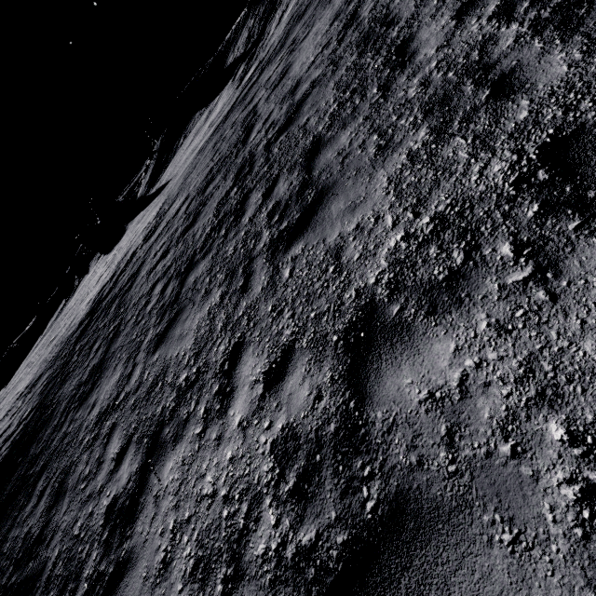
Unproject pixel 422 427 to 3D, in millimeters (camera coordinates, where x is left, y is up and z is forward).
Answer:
(-905, -946, 2170)

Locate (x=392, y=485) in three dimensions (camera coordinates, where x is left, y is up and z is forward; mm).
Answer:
(-675, -1341, 2129)

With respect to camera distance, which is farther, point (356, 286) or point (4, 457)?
point (4, 457)

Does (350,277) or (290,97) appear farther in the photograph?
(290,97)

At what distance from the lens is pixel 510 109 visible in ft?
9.72

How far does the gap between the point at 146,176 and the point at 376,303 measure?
4437 cm

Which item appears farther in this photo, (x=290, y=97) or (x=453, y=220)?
(x=290, y=97)

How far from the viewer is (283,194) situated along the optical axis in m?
5.68

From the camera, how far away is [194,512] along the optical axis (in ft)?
11.3

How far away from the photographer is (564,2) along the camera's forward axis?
311 centimetres

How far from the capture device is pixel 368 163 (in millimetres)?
4223

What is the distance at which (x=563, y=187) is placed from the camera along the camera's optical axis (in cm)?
227

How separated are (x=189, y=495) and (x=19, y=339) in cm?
7081

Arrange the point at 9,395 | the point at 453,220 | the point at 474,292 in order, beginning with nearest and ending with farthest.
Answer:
1. the point at 474,292
2. the point at 453,220
3. the point at 9,395

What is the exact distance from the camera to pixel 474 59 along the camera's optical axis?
368 centimetres

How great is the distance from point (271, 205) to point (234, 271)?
149cm

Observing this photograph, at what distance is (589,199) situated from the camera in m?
2.11

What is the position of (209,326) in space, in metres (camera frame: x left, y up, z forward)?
(1.59, -0.51, 5.31)

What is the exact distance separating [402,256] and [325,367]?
1379 mm

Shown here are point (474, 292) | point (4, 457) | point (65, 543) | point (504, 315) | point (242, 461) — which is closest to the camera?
point (504, 315)

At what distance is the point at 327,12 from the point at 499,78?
997cm

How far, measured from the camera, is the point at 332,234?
4035mm

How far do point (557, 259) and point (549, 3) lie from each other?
10.8 ft
